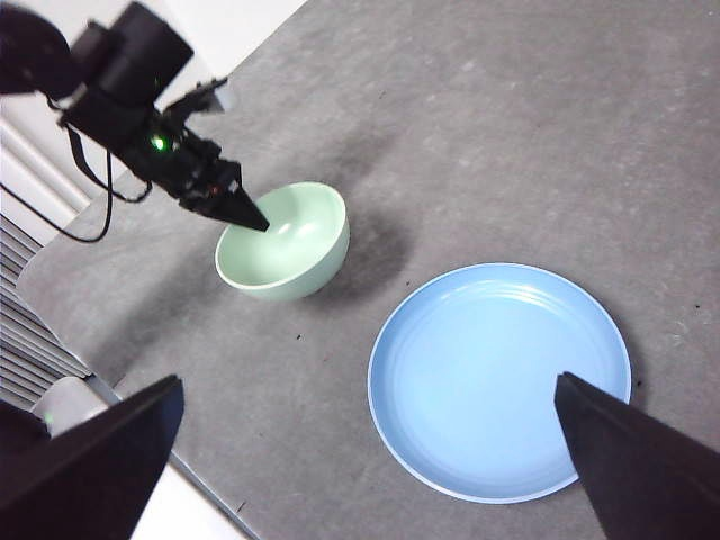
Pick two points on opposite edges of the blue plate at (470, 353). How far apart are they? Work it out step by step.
True span: about 19.8 cm
Opposite edges: (426, 484), (561, 278)
Apparent span = sqrt((561 - 426)^2 + (484 - 278)^2) = 246 px
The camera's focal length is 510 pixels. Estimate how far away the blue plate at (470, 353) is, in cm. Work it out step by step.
Depth = focal length * true span / apparent span = 510 * 19.8 / 246 = 41.0 cm
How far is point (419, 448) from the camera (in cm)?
39.7
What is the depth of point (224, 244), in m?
0.515
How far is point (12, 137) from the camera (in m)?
1.258
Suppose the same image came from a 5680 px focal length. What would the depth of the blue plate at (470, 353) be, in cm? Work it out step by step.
Depth = focal length * true span / apparent span = 5680 * 19.8 / 246 = 457.2 cm
